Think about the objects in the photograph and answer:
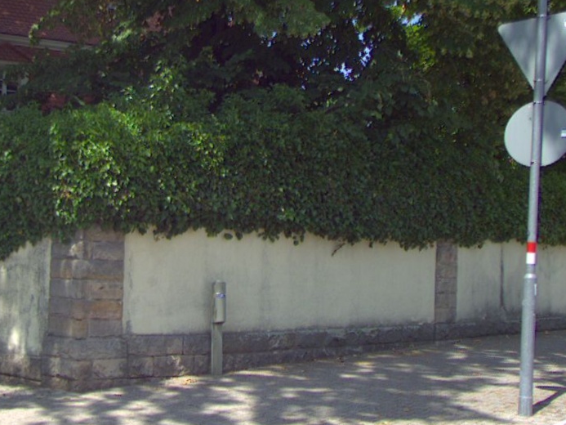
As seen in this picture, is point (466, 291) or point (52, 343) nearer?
point (52, 343)

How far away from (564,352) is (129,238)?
256 inches

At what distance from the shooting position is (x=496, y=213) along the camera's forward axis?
13.8m

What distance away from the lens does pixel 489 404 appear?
8365 millimetres

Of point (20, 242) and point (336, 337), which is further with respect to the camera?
point (336, 337)

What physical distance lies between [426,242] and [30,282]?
6261 millimetres

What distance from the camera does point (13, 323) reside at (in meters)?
9.27

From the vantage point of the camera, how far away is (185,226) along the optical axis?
9.55 m

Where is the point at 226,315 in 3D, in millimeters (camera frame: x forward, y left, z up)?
(9768, 683, -1176)

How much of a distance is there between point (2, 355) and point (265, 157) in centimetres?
395

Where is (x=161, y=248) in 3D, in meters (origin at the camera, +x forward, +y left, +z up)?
(9.36, 1.41, -0.40)

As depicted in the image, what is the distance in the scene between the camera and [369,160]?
1143 cm

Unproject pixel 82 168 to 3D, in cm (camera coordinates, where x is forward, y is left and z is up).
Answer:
(848, 213, 46)

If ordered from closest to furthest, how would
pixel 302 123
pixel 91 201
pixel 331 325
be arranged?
pixel 91 201
pixel 302 123
pixel 331 325

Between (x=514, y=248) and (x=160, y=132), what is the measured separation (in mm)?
7936

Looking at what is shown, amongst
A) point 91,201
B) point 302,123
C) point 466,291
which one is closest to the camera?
point 91,201

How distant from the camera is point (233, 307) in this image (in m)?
10.1

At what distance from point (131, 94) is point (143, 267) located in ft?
6.92

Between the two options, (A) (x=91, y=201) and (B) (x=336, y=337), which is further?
(B) (x=336, y=337)

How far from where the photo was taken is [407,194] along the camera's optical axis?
39.7 feet

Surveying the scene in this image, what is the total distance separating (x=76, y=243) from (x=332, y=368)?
354 cm

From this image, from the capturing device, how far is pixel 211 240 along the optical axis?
390 inches

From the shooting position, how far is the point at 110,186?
8.56 m
